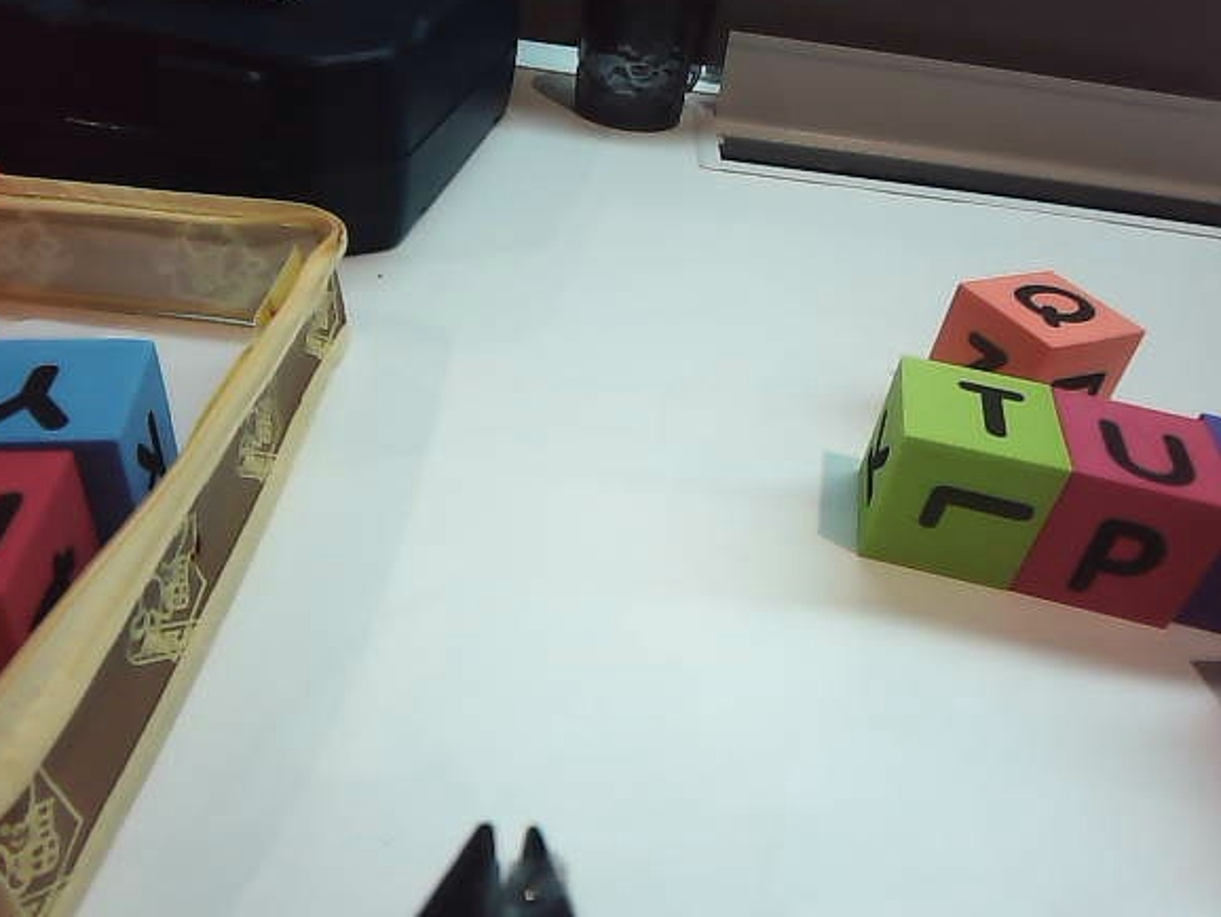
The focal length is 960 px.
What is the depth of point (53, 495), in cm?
22.3
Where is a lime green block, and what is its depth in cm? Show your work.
Pixel: (964, 472)
Edge pixels: (940, 573), (988, 372)
Apparent size = √((988 - 940)² + (573 - 372)²) = 207 px
Actual size ≈ 6.9 cm
Depth = focal length × actual size / apparent size = 960 × 6.9 / 207 = 32.0 cm
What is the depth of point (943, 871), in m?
0.232
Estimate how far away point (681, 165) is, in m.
0.591
